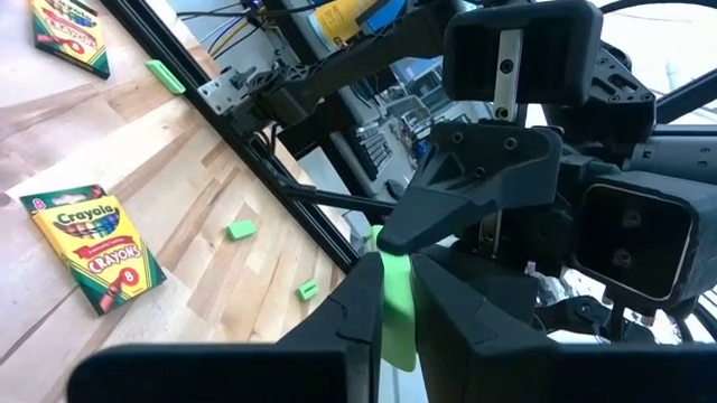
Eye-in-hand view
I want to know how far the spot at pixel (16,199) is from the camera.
0.285 m
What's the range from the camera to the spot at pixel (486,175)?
0.161 m
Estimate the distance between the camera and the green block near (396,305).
0.095 m
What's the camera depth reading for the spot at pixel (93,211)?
0.325 m
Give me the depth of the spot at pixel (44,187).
0.308 m
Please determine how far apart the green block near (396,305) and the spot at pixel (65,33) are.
0.508 m
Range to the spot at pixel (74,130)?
0.360 m
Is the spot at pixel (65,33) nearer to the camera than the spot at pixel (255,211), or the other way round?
The spot at pixel (65,33)
